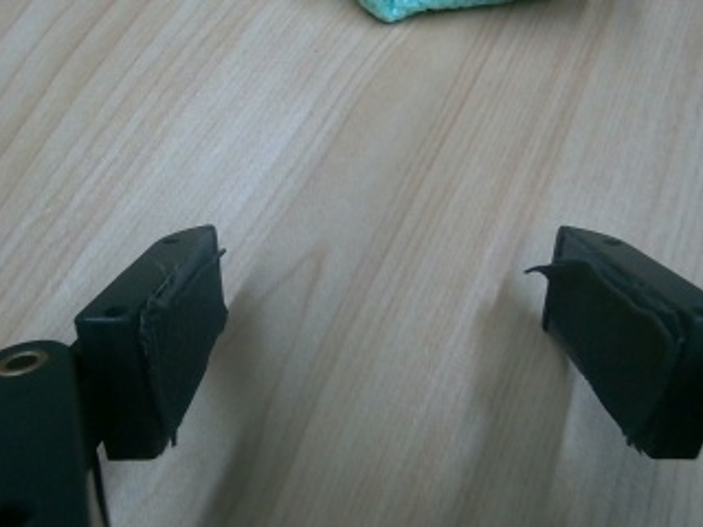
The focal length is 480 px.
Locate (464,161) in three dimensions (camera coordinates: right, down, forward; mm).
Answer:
(29, -26, 120)

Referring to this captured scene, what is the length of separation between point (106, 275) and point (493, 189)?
3.67 inches

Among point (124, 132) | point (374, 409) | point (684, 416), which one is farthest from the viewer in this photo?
point (124, 132)

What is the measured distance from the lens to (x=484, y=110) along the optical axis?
12.7 cm

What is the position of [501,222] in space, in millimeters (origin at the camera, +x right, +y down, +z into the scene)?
(36, -10, 114)

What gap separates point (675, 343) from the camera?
6.1cm

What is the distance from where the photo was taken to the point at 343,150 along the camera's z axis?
0.121 metres

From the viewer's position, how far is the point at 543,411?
0.320 ft

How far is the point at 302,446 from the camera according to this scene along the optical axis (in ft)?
0.309

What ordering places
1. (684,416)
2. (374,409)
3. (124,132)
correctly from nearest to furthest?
(684,416), (374,409), (124,132)

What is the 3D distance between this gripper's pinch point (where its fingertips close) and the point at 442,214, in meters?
0.022

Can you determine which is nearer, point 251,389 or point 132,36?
point 251,389

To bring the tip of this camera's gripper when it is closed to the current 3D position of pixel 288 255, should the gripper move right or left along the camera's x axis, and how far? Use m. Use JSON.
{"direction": "left", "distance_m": 0.025}

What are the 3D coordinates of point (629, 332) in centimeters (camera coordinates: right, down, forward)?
(4.1, 1.0, 6.9)

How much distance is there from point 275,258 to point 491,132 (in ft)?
0.212

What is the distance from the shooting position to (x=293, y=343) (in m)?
0.102

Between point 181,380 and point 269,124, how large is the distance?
0.074 m

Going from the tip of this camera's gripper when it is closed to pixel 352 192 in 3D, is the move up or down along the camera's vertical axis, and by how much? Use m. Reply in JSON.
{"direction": "up", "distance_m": 0.024}

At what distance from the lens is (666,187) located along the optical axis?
11.9 centimetres

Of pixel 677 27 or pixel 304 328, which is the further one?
pixel 677 27

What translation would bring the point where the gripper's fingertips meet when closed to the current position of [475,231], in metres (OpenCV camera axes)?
(0.019, -0.014, 0.000)

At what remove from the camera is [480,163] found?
0.395ft

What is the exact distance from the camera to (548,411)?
0.320 ft

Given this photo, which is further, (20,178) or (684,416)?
(20,178)

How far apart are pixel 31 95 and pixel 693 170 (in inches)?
6.88

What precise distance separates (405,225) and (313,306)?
0.029 meters

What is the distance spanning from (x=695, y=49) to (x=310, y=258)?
5.02 inches
